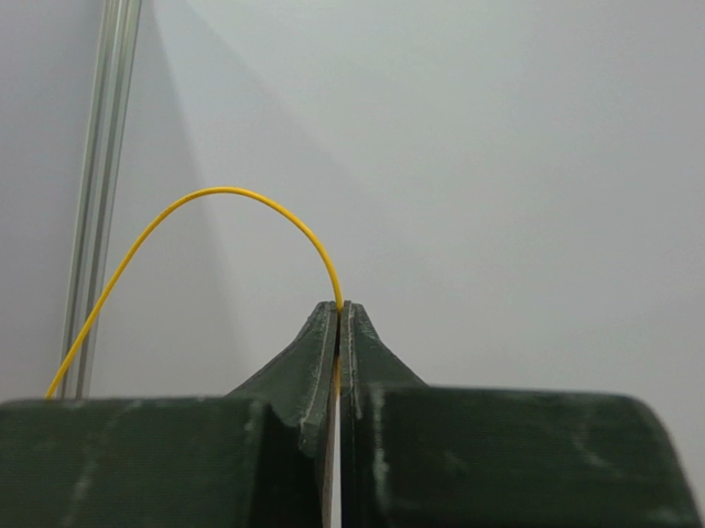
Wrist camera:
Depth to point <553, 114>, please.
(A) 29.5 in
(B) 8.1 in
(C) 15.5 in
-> (C) 15.5 in
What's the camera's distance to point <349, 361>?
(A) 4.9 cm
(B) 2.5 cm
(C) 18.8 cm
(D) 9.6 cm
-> (D) 9.6 cm
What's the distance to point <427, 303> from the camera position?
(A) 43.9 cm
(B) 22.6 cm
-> (A) 43.9 cm
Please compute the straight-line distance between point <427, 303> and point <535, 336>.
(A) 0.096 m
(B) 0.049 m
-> (A) 0.096 m
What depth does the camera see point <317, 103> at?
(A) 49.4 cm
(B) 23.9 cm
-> (A) 49.4 cm
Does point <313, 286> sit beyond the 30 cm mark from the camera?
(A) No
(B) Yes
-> (B) Yes
